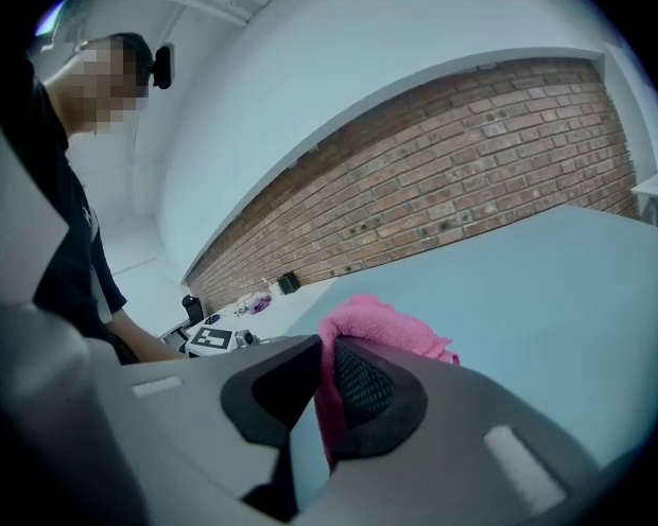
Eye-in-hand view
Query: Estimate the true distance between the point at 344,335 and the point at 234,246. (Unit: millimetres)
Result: 1490 millimetres.
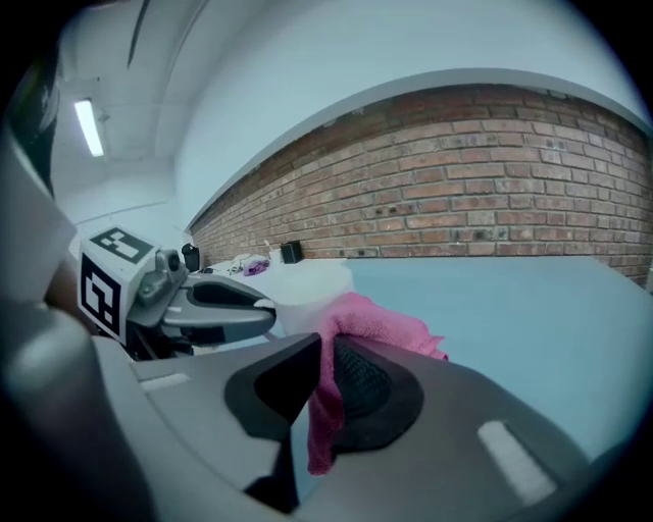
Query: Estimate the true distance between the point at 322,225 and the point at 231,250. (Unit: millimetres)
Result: 1306 millimetres.
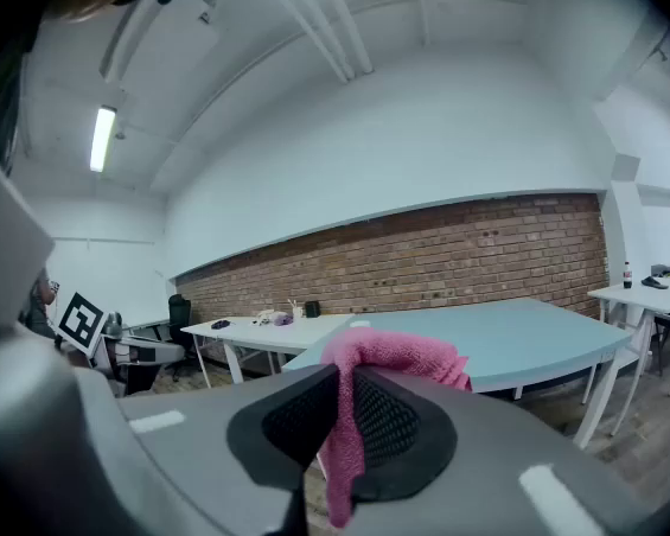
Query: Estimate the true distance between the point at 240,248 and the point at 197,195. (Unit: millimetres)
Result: 1518 millimetres.
